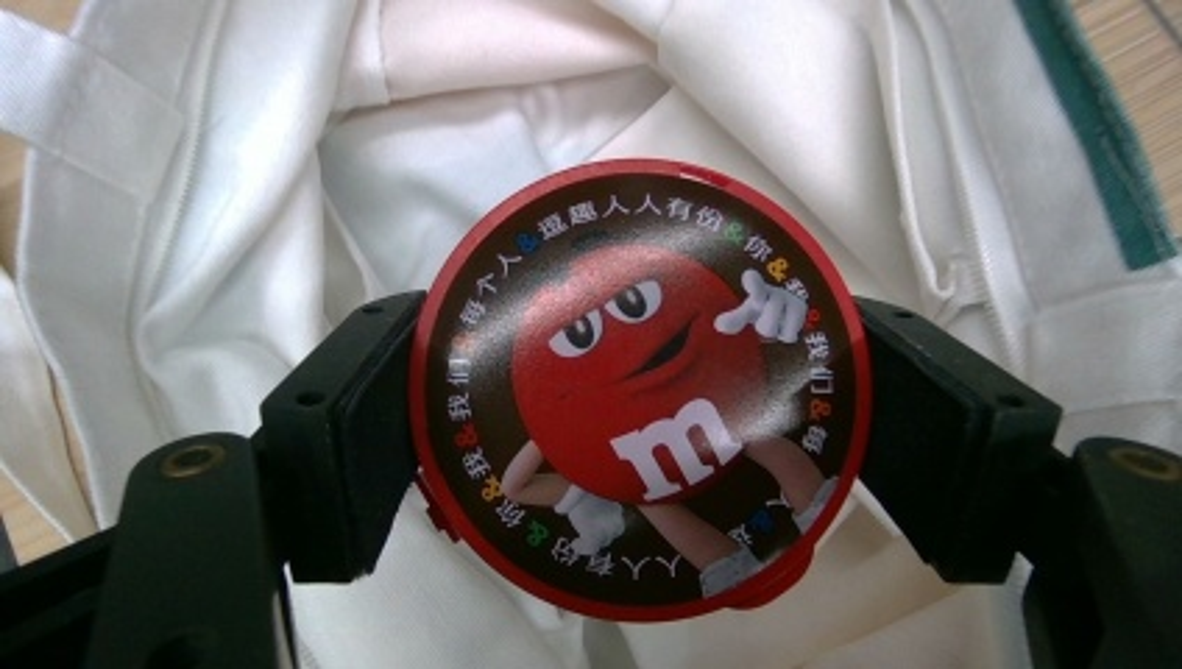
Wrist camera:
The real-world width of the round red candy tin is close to 6.1 centimetres.
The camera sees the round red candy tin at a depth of 8.0 centimetres.
